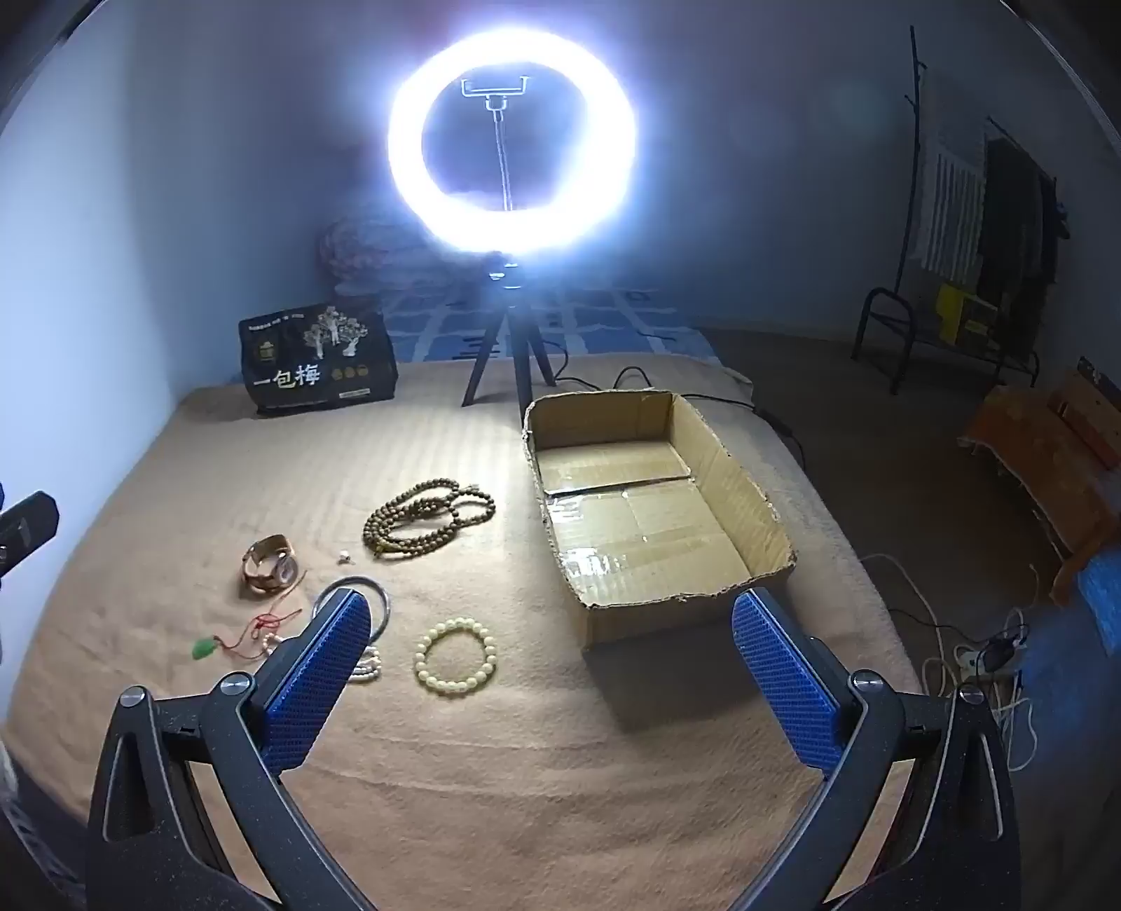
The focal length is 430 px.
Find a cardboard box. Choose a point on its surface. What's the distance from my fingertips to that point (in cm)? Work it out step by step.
Where the fingertips would meet: at (555, 584), depth ≈ 12.9 cm
Cardboard box: at (659, 530), depth ≈ 36.7 cm
Ahead = object depth − fingertip depth = 36.7 − 12.9 = 23.8 cm
Right of the fingertips ≈ 9.3 cm
Down from the fingertips ≈ 2.0 cm
Total distance = √(ahead² + right² + down²) = √(23.8² + 9.3² + 2.0²) = 25.6 cm
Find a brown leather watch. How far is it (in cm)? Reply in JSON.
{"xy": [270, 567], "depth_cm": 32.9}
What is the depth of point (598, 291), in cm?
105.1
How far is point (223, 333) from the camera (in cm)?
67.8
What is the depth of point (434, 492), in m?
0.42
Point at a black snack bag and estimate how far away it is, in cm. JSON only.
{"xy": [321, 355], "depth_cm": 52.3}
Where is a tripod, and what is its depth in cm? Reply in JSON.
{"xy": [508, 305], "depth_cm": 46.2}
